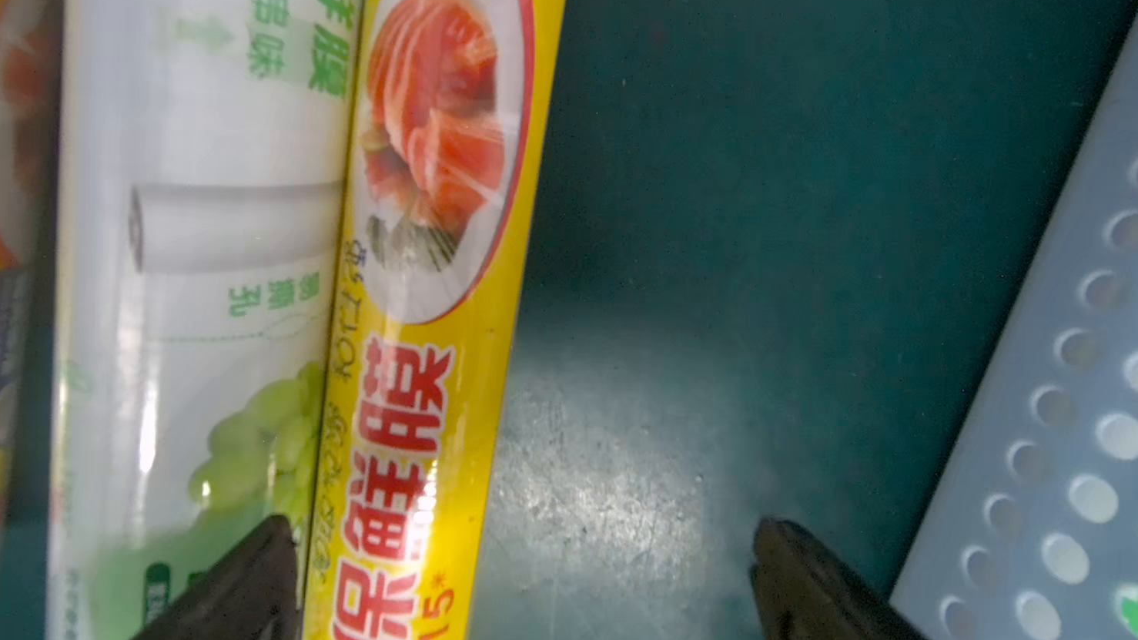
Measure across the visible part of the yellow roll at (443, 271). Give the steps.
True size ~ 3.5 cm
Edge pixels: (340, 258), (521, 281)
Size in the image = sqrt((521 - 340)**2 + (281 - 258)**2) = 182 px
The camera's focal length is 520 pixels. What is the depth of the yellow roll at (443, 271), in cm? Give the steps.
Depth = focal length * true size / size in the image = 520 * 3.5 / 182 = 10.0 cm
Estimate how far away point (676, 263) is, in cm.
13.7
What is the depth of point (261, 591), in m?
0.08
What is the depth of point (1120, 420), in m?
0.11
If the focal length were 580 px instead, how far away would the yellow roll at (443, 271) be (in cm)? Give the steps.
Depth = focal length * true size / size in the image = 580 * 3.5 / 182 = 11.2 cm
